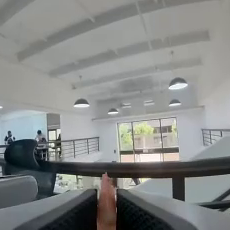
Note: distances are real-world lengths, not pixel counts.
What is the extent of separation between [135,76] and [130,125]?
1.900 meters

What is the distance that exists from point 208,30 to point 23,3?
4.430 metres

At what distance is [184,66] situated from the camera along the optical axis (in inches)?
184.77

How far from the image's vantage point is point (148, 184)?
2.077 metres

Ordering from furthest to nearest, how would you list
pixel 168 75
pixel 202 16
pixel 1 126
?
pixel 168 75, pixel 1 126, pixel 202 16

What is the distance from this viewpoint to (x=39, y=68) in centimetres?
466.9

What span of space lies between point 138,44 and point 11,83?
12.955 feet

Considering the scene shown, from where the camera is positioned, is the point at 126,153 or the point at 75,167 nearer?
the point at 75,167

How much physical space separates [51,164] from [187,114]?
5.450 metres

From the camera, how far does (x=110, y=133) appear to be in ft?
19.693

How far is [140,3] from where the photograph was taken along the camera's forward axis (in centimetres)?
275.4

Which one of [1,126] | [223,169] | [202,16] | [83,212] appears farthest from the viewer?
[1,126]

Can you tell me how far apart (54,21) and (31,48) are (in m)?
1.267

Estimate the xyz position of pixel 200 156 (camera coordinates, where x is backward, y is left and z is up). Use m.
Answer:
(-1.881, -1.161, -0.562)

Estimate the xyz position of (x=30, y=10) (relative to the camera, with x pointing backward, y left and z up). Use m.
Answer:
(-2.408, 1.671, 2.102)

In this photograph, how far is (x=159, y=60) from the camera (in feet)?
15.412

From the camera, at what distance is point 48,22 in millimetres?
2898

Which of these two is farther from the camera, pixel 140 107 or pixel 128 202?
pixel 140 107

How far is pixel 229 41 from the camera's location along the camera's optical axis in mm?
2692

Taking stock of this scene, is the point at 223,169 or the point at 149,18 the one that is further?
the point at 149,18

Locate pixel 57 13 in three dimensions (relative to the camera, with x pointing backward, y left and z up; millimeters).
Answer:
(-2702, 1193, 2147)

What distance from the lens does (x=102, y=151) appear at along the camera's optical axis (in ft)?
19.636

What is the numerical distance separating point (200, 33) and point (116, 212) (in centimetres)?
482.0
